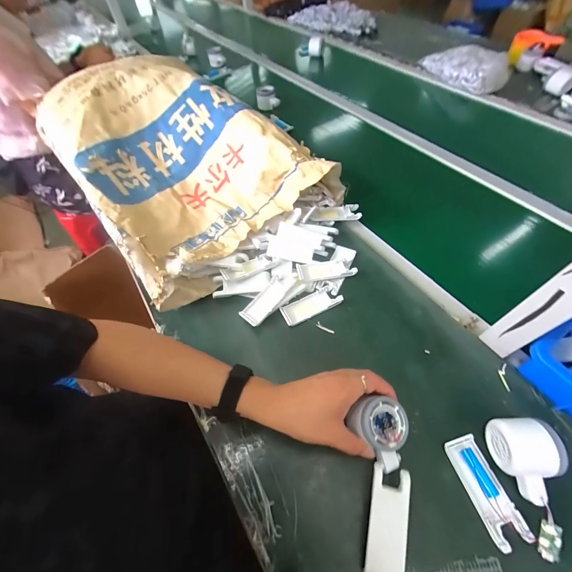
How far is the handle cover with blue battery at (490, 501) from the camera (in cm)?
32.4
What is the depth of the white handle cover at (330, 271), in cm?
49.7
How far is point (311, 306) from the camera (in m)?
0.467
